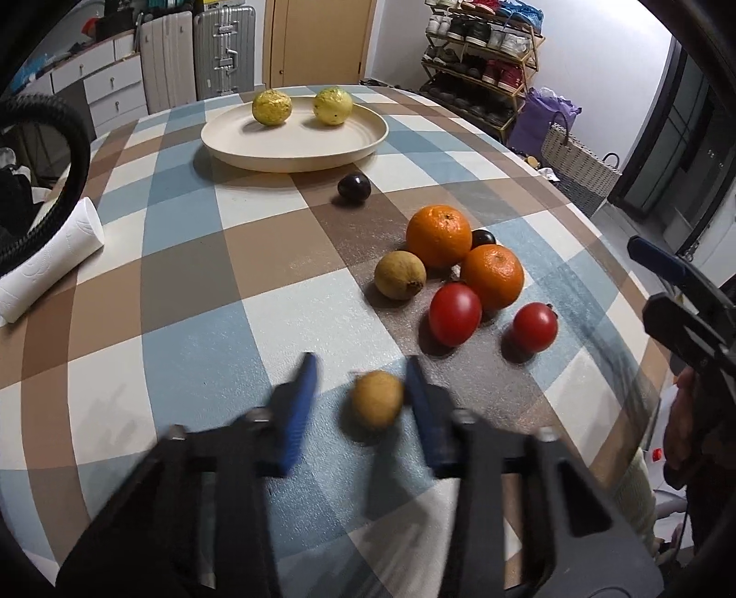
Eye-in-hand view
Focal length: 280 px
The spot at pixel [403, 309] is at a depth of 180 mm.
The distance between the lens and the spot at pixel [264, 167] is 230 mm.
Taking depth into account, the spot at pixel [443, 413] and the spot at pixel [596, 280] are 292 mm apart.
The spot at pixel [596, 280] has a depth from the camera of 239 mm.
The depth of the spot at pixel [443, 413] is 83 mm.
